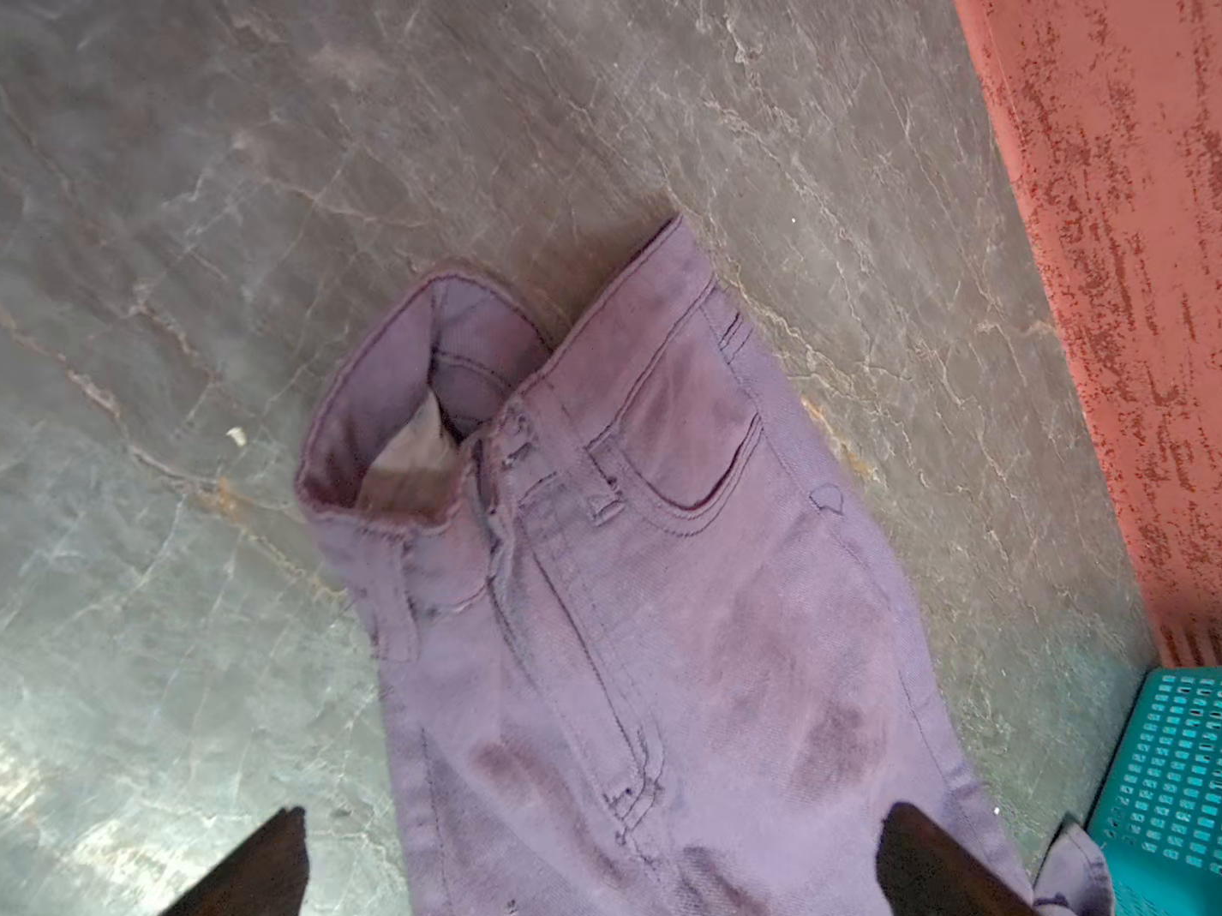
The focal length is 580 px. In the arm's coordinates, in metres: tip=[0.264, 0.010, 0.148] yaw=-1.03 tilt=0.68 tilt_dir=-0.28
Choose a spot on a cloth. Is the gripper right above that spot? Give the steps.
Cloth: pixel (665, 715)
Where the gripper would land: (430, 673)
Offset right in the picture ≈ 0.094 m
Offset up in the picture ≈ -0.031 m
Picture right, in the arm's axes = (cos(yaw), sin(yaw)) = (cos(-1.03), sin(-1.03)) = (0.515, -0.857)
Picture up, in the arm's axes = (-sin(yaw), cos(yaw)) = (0.857, 0.515)
Move = offset right × picture right + offset up × picture up = 0.094 × (0.515, -0.857) + (-0.031) × (0.857, 0.515) = (0.022, -0.097) m
New position = tip + move = (0.264, 0.010) + (0.022, -0.097) = (0.286, -0.087) m
Distance to move = √(0.022² + (-0.097)²) = 0.099 m
Lined up (within 0.02 m)? 0.099 ≥ 0.02, so no
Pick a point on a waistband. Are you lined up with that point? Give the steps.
Waistband: pixel (534, 404)
Where the gripper would land: (430, 673)
Offset right in the picture ≈ 0.033 m
Offset up in the picture ≈ 0.080 m
Picture right, in the arm's axes = (cos(yaw), sin(yaw)) = (cos(-1.03), sin(-1.03)) = (0.515, -0.857)
Picture up, in the arm's axes = (-sin(yaw), cos(yaw)) = (0.857, 0.515)
Move = offset right × picture right + offset up × picture up = 0.033 × (0.515, -0.857) + 0.080 × (0.857, 0.515) = (0.086, 0.013) m
New position = tip + move = (0.264, 0.010) + (0.086, 0.013) = (0.350, 0.023) m
Distance to move = √(0.086² + 0.013²) = 0.087 m
Lined up (within 0.02 m)? 0.087 ≥ 0.02, so no
